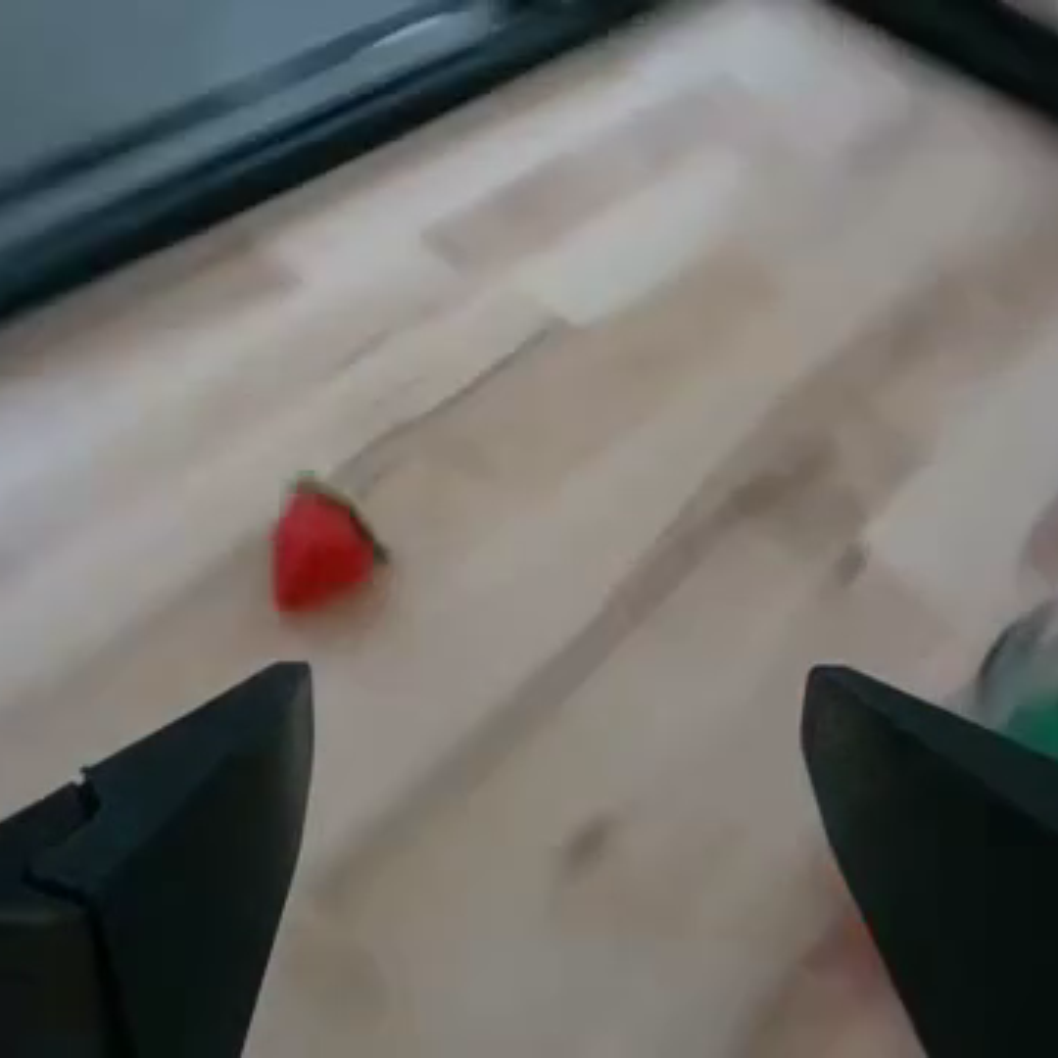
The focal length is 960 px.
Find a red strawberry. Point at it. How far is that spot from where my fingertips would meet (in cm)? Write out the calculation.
Where the fingertips would meet: pixel (563, 705), depth ≈ 11.0 cm
Red strawberry: pixel (327, 553), depth ≈ 30.0 cm
Forward = object depth - fingertip depth = 30.0 - 11.0 = 19.0 cm
Right of the fingertips ≈ -5.7 cm
Down from the fingertips ≈ -1.4 cm
Total distance = √(forward² + right² + down²) = √(19.0² + (-5.7)² + (-1.4)²) = 19.9 cm
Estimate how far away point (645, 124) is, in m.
0.487
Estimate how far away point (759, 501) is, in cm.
36.2
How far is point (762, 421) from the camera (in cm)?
38.5
